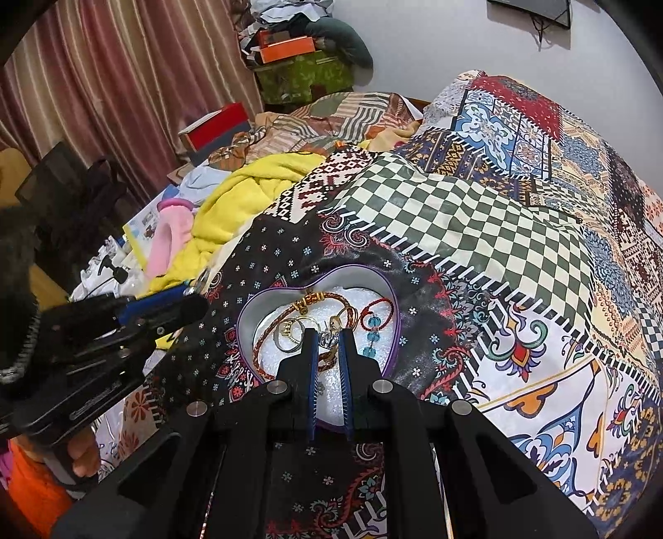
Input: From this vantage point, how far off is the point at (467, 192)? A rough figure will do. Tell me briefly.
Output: The distance between the lens and the point at (467, 192) is 21 cm.
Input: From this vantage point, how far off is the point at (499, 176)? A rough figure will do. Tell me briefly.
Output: The distance between the lens and the point at (499, 176) is 33 cm.
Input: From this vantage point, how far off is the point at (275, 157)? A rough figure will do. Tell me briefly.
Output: The distance between the lens and the point at (275, 157) is 36 cm.
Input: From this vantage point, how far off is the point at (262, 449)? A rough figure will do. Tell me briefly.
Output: The distance between the lens and the point at (262, 449) is 5 cm.
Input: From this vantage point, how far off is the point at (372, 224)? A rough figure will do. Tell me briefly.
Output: The distance between the lens and the point at (372, 224) is 21 cm.
